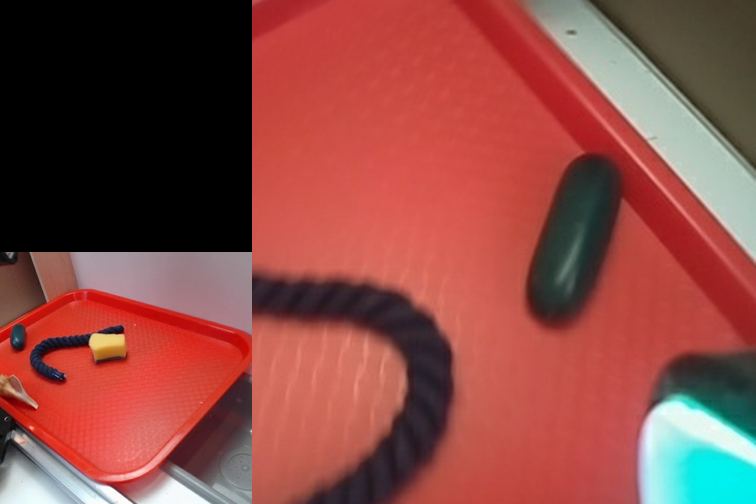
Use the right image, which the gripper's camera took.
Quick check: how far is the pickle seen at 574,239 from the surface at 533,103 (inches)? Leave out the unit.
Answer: 3.3
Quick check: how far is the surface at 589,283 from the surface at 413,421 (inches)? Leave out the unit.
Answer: 3.8
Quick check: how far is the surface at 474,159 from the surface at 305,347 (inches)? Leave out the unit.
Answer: 4.7
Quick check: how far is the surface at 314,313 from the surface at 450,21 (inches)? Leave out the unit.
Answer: 6.8
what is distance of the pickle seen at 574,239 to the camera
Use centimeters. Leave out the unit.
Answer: 27.1
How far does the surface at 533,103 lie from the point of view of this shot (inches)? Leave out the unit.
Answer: 12.3
